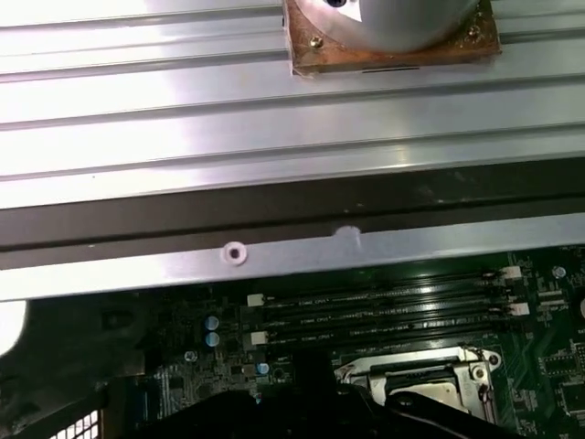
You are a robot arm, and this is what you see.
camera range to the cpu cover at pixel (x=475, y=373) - 8 in
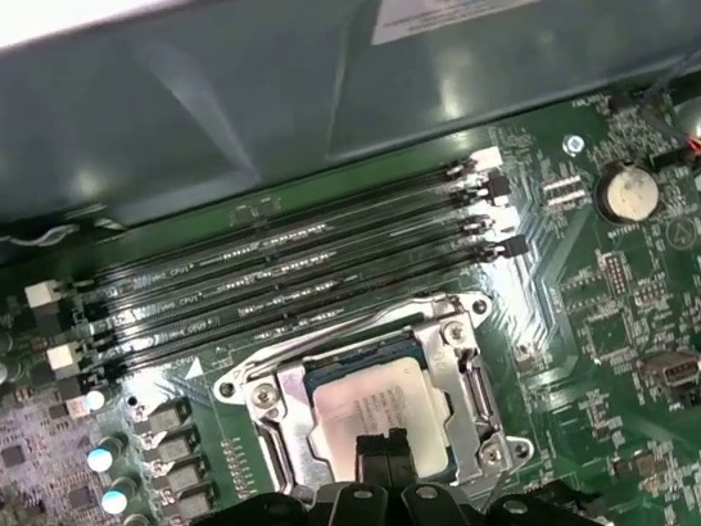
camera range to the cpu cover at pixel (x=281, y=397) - 7 in
